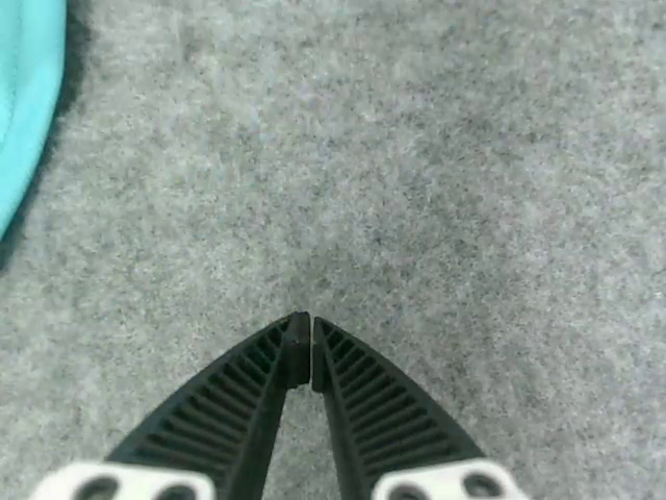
Say the depth of the grey felt table seen at (468, 156). Report lengths in cm. Number only.
14.4
For this image, determine the depth of the point at (104, 178). Report lengths in cm. Number only.
14.2
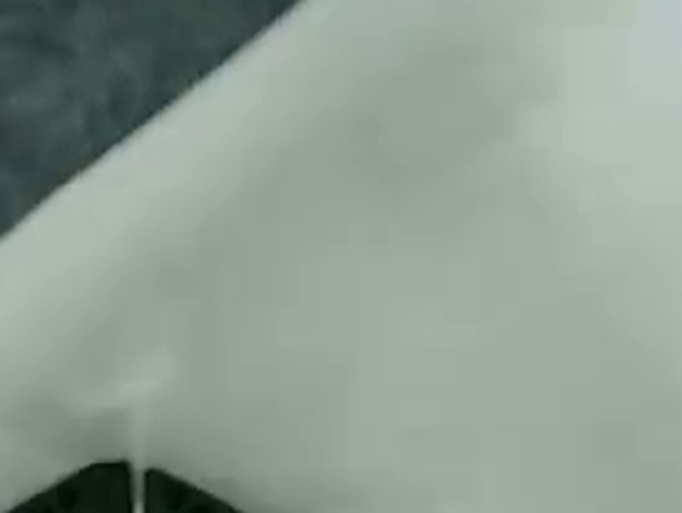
Say the depth of the white shirt seen at (474, 257). Report lengths in cm. Number only.
11.5
For this image, determine the depth of the point at (451, 150). Report lengths in cm. Number only.
11.1
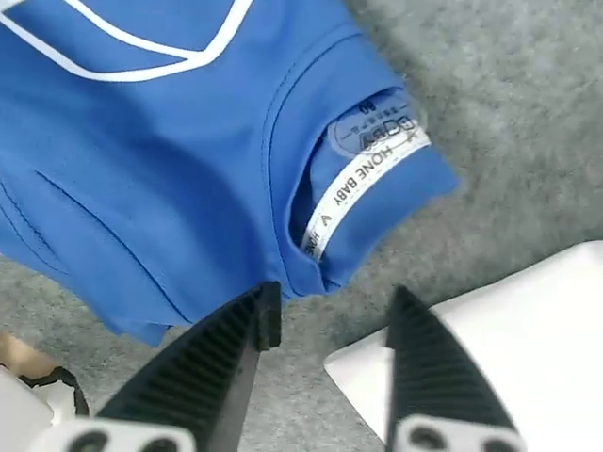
Say the depth of the neck label seen at (363, 184). Report lengths in cm. Number only.
15.3
For this image, determine the depth of the point at (65, 64). Report lengths in cm. Number only.
16.7
